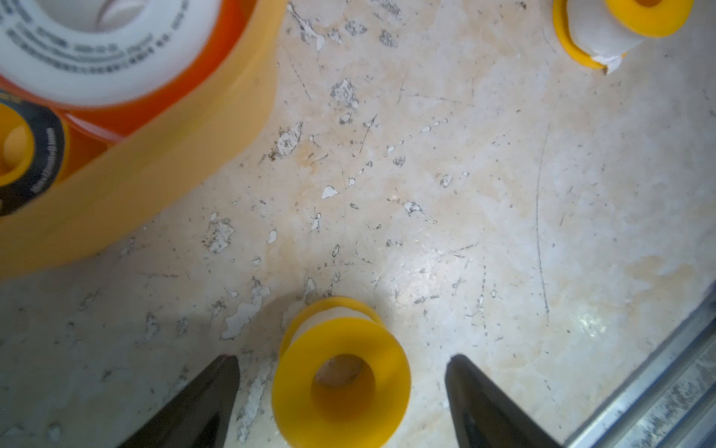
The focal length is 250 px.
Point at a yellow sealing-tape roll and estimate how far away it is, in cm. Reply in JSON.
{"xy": [326, 414], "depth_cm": 10.3}
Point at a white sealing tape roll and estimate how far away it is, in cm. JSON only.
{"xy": [78, 64], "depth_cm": 6.5}
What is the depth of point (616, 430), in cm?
14.9
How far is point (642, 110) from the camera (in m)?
0.156
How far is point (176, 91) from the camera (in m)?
0.069
